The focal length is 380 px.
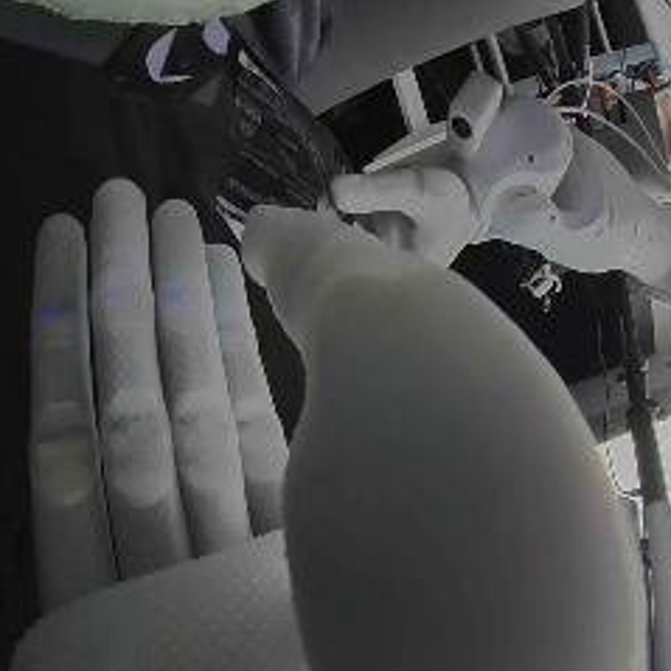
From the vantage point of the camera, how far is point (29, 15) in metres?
0.176

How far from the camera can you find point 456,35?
498 mm

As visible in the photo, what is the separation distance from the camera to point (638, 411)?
54.6cm

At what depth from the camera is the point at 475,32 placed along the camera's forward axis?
1.642ft

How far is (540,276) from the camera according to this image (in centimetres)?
203.2

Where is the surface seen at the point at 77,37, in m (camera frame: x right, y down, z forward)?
(-0.203, -0.193, 0.224)

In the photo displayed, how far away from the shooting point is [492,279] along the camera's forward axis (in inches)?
102.79

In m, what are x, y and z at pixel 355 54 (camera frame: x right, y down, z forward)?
(0.030, -0.323, 0.489)

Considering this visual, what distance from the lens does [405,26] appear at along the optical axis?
0.454m

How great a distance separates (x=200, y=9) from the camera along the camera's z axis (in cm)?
7.4

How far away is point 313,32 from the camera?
246mm
